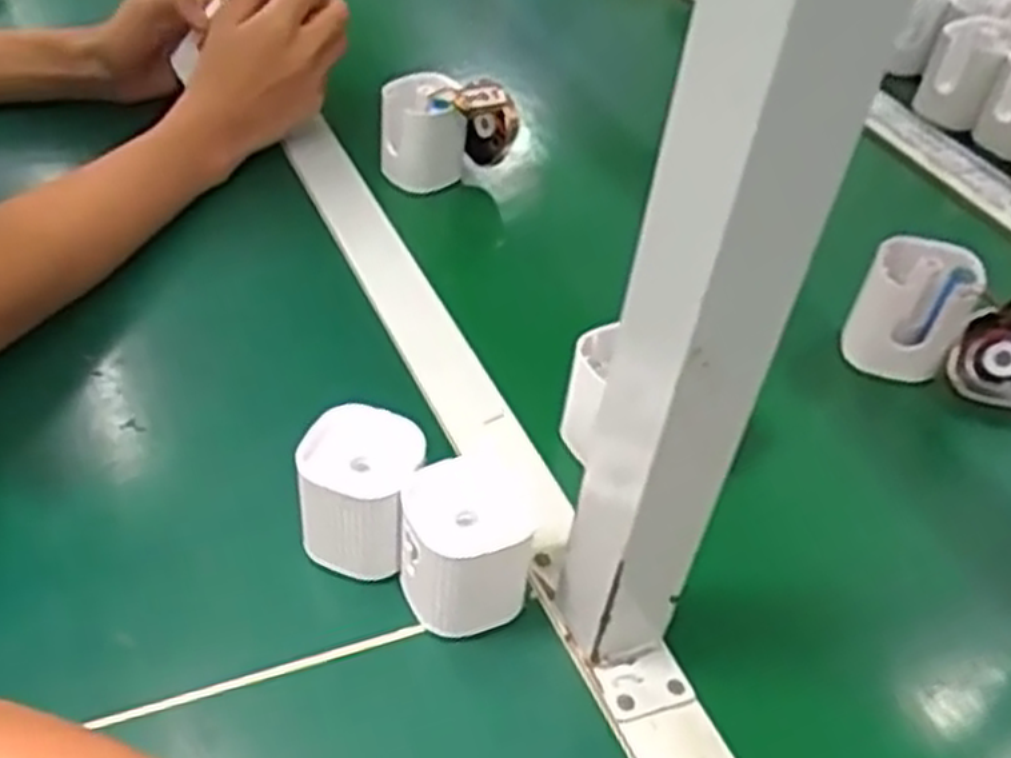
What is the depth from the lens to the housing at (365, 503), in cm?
48.2
